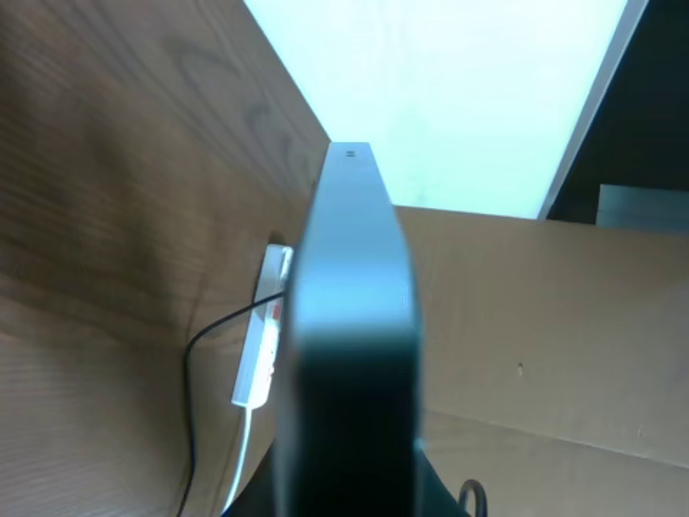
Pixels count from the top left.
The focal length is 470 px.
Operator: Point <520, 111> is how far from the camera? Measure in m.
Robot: Approximately 0.601 m.
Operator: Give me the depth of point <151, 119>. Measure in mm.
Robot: I'd say 385 mm.
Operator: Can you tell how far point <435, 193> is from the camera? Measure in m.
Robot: Roughly 0.936 m.
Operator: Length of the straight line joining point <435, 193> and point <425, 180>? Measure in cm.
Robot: Around 6.5 cm.
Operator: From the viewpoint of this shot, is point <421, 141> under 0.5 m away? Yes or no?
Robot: no
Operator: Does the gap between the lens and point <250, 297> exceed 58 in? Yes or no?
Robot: no
